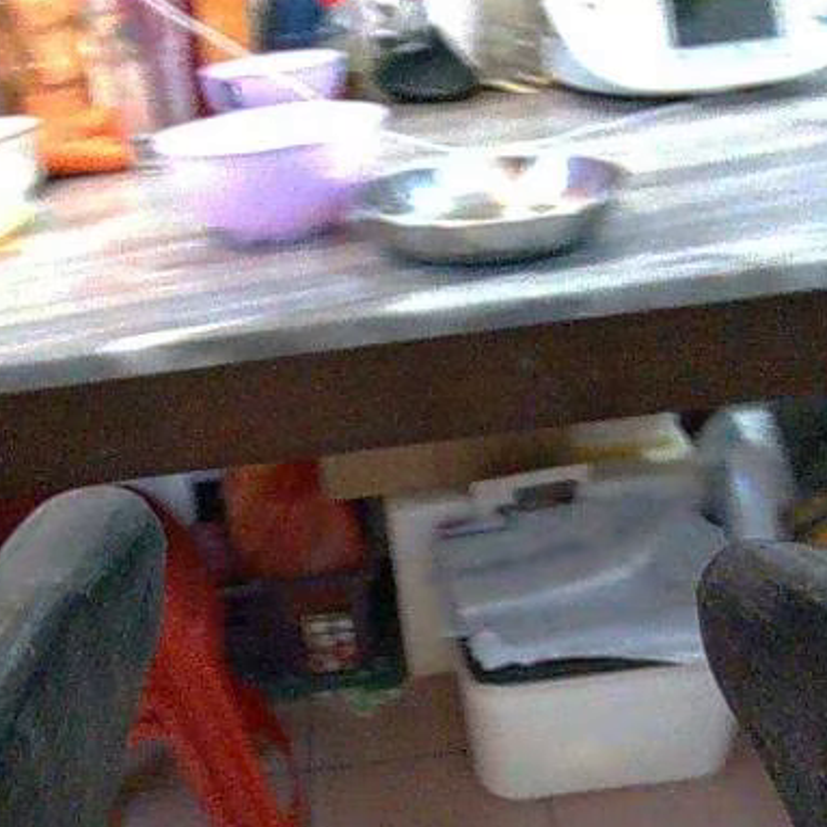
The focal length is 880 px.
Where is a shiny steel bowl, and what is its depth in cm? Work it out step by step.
Location: (540, 191)
Endpoints: (357, 208), (605, 208)
Size in pixels = 605 - 357 = 248 px
Physical size ≈ 13.5 cm
Depth = focal length * physical size / size in pixels = 880 * 13.5 / 248 = 47.9 cm
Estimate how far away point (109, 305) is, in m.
0.49
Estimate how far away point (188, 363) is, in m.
0.42
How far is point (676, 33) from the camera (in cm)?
72.9
